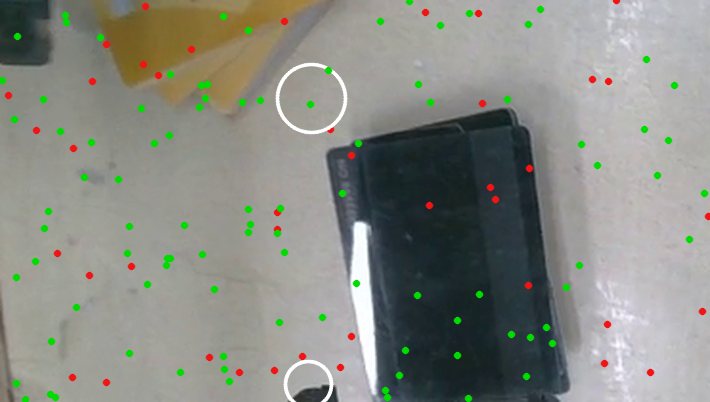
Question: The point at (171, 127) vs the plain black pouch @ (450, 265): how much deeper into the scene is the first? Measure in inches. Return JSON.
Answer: {"value_in": 2.3}

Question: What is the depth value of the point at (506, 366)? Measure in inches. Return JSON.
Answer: {"value_in": 10.1}

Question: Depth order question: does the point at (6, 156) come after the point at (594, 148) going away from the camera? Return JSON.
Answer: {"value": true}

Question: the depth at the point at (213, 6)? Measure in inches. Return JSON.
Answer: {"value_in": 10.9}

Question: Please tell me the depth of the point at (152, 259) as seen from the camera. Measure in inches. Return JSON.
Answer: {"value_in": 12.9}

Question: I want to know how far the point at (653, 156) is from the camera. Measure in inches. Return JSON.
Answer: {"value_in": 10.0}

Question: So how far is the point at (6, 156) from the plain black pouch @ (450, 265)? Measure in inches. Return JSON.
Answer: {"value_in": 7.4}

